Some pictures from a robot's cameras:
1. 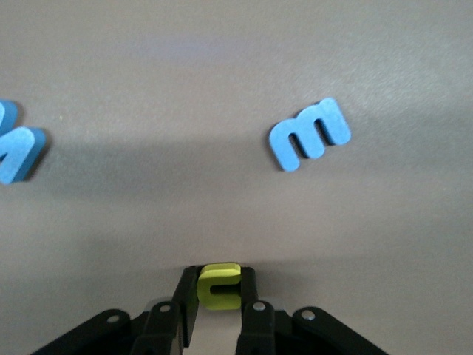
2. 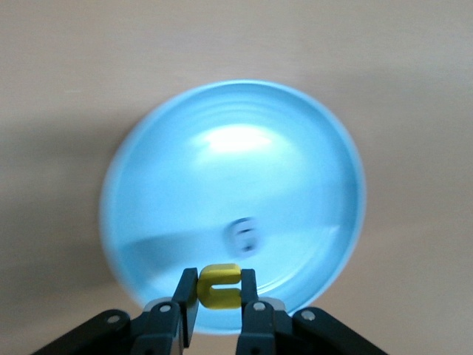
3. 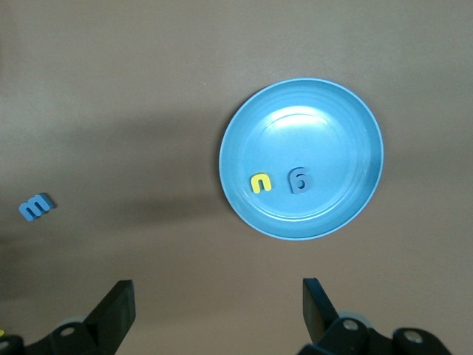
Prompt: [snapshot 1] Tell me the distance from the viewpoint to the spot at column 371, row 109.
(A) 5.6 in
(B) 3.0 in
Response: A

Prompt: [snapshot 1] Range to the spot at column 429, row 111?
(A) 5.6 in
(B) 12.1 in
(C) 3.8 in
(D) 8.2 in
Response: A

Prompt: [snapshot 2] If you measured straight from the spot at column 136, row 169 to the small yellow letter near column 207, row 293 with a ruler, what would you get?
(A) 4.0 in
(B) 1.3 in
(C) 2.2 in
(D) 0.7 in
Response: A

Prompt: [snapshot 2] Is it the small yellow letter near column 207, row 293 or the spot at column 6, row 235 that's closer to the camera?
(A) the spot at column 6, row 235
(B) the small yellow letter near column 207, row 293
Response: B

